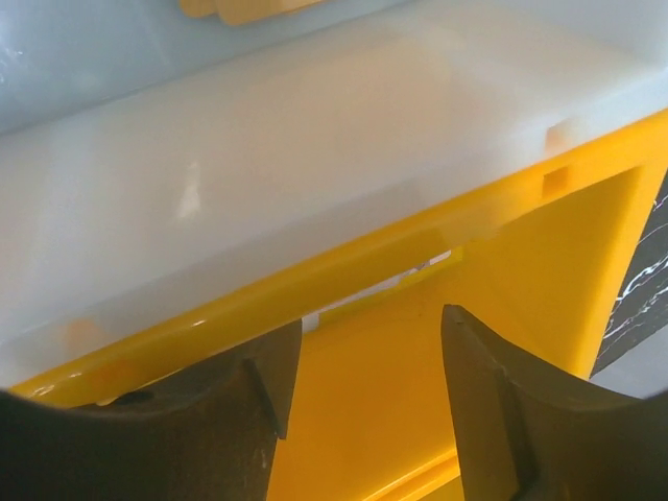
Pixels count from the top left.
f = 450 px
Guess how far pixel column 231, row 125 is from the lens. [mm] About 100 mm from the camera.
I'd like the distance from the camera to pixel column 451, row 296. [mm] Pixel column 451, row 296 sits about 201 mm away.
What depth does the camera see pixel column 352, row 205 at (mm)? Looks like 75 mm.
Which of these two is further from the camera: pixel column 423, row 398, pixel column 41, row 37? Pixel column 423, row 398 sits farther back.
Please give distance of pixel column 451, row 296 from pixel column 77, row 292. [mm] Close to 159 mm.
